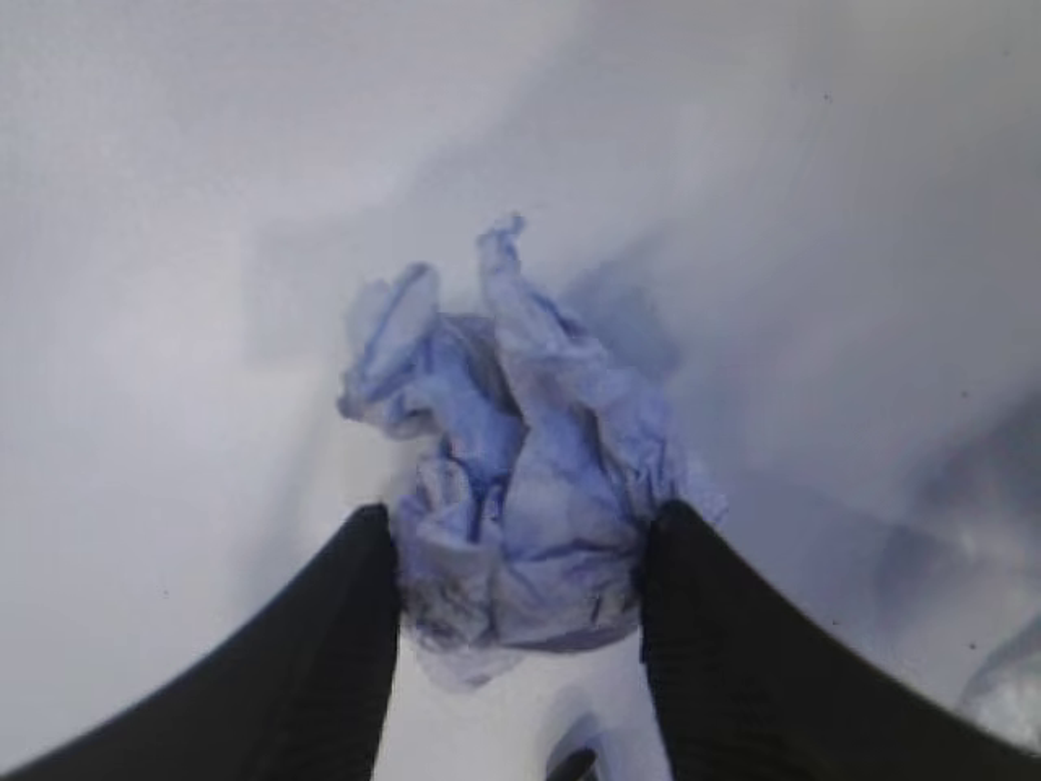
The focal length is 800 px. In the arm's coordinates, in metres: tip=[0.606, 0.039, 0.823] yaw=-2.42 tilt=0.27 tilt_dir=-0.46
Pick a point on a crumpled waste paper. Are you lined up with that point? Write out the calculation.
Crumpled waste paper: at (519, 487)
Spot straight below the gripper: (515, 527)
Offset right in the image: about 0.001 m
Offset up in the image: about 0.009 m
Image right, in the arm's axes = (cos(yaw), sin(yaw)) = (cos(-2.42), sin(-2.42)) = (-0.751, -0.661)
Image up, in the arm's axes = (-sin(yaw), cos(yaw)) = (0.661, -0.751)
Move = offset right * image right + offset up * image up = 0.001 * (-0.751, -0.661) + 0.009 * (0.661, -0.751) = (0.005, -0.007) m
New position = tip + move = (0.606, 0.039) + (0.005, -0.007) = (0.611, 0.032) m
Length of the move = sqrt(0.005^2 + (-0.007)^2) = 0.009 m
Lined up (within 0.02 m)? 0.009 < 0.02, so yes
